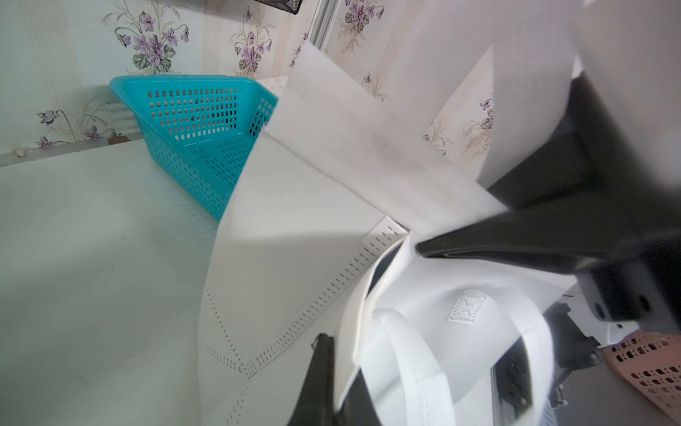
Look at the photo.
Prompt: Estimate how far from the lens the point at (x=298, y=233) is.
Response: 12.7 centimeters

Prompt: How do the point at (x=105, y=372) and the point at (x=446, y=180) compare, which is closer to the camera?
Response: The point at (x=446, y=180)

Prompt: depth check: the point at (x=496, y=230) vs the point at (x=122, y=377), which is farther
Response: The point at (x=122, y=377)

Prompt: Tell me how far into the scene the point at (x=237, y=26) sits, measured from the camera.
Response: 49.3 centimeters

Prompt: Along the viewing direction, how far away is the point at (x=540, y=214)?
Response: 9.8 centimeters

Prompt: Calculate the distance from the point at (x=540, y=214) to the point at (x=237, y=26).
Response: 60.5 centimeters

